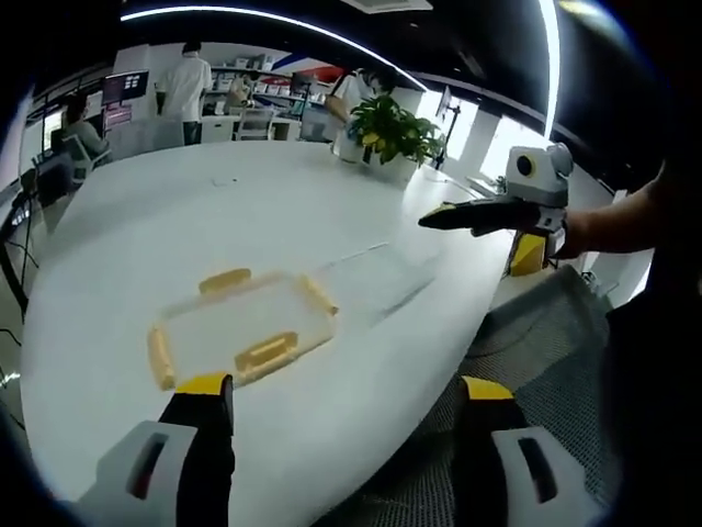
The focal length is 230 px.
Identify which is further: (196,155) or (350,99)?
(350,99)

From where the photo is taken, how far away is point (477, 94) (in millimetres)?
3652

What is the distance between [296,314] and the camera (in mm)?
249

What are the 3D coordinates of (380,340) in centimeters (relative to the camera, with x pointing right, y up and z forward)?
(3.5, -7.7, 25.1)

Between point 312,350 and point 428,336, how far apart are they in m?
0.148

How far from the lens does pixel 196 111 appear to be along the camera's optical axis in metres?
1.749

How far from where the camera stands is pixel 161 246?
26.2cm

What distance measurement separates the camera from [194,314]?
20.4 cm

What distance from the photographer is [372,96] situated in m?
1.385

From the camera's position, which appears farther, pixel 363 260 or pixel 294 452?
pixel 363 260

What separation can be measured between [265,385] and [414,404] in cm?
14.2

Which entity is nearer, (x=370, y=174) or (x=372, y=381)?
(x=372, y=381)

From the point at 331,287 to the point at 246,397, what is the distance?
0.176m

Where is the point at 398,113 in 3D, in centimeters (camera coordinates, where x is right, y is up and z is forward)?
(18.4, 57.9, 69.7)

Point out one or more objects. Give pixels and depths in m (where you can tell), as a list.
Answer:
- clear plastic food container [244, 325]
- potted plant [392, 134]: 0.713 m
- clear lid [380, 275]

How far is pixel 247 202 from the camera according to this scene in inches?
16.76

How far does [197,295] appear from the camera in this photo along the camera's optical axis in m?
0.225

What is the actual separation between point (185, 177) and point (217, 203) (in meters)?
0.220
